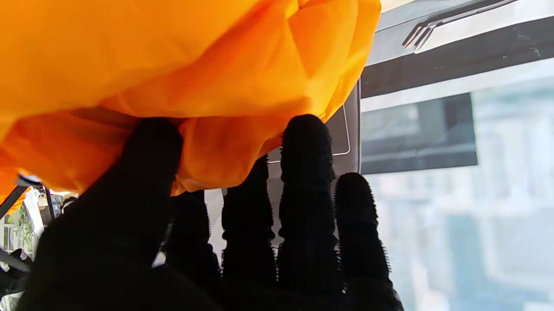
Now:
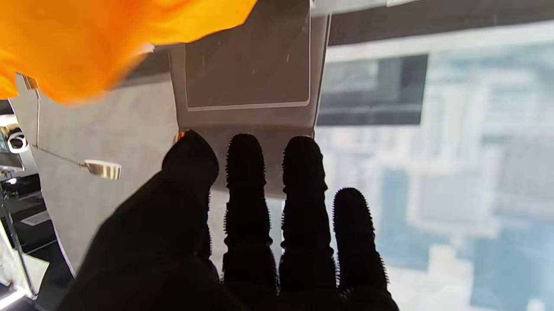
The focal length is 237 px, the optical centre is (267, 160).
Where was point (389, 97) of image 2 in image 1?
[436, 139]
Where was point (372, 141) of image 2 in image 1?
[427, 185]
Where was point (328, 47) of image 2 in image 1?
[361, 99]
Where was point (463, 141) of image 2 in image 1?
[534, 177]
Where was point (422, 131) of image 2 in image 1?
[482, 170]
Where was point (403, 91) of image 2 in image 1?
[450, 132]
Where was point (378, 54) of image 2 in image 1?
[416, 99]
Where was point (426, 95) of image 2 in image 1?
[478, 134]
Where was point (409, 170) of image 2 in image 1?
[476, 214]
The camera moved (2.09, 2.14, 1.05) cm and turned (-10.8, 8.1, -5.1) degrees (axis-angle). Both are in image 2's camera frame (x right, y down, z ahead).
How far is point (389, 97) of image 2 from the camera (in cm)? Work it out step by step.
In image 1: (436, 139)
Lens distortion: small
With the camera's turn undone = (436, 139) rotated by (10.8, -8.1, 5.1) degrees = (397, 110)
Parallax in y = 110 - 97 = 13 px
Pixels from centre = 110 - 160 = -50 px
Depth = (focal length * move down - pixels from centre * move ahead) / parallax = (237 * 2.14 - (-50) * 1.05) / 13 = (507.18 - (-52.5)) / 13 = 559.68 / 13 = 43.1 cm
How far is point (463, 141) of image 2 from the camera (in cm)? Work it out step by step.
In image 1: (534, 177)
Lens distortion: too large to triangulate
Depth ~ 40.0 cm
